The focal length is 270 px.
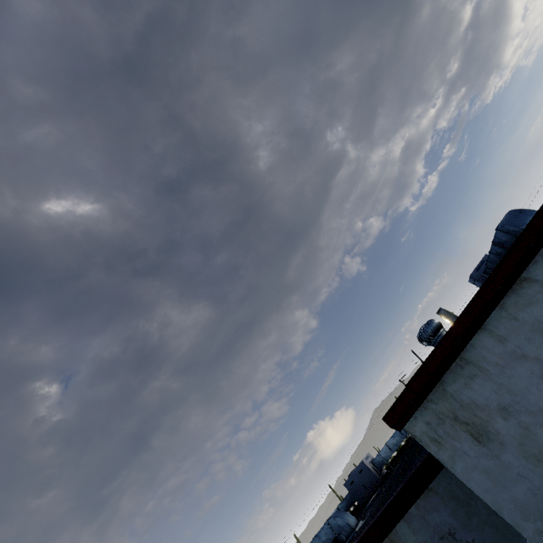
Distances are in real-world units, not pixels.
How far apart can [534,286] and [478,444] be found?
2.03m

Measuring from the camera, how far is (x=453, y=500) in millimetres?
4512

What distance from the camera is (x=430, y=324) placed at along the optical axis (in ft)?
18.7

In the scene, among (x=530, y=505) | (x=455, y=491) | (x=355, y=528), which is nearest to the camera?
(x=530, y=505)

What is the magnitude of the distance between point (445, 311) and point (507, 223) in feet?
46.2

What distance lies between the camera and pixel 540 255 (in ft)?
10.9

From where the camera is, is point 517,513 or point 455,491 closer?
point 517,513

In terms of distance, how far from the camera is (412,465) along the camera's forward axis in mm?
6977

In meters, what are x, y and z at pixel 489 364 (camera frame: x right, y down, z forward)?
(2.71, 1.16, 3.38)

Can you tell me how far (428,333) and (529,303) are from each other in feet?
8.32

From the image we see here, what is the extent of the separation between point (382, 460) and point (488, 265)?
8.60 m

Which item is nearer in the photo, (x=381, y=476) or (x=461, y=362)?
(x=461, y=362)

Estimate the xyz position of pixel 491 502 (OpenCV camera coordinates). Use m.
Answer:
(2.54, 2.67, 3.13)

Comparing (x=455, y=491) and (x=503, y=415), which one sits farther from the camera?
(x=455, y=491)

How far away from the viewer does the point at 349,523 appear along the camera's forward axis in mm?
7969

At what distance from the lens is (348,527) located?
7965mm

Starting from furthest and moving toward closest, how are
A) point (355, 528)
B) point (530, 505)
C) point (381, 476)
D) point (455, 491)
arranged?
point (381, 476) → point (355, 528) → point (455, 491) → point (530, 505)

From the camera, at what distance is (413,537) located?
4703 mm

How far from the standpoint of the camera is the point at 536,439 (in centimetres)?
303

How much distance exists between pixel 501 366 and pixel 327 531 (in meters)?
8.44

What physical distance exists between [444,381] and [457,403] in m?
0.28

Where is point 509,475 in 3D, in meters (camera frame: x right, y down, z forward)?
(2.71, 2.33, 3.10)

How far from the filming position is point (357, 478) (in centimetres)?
1116
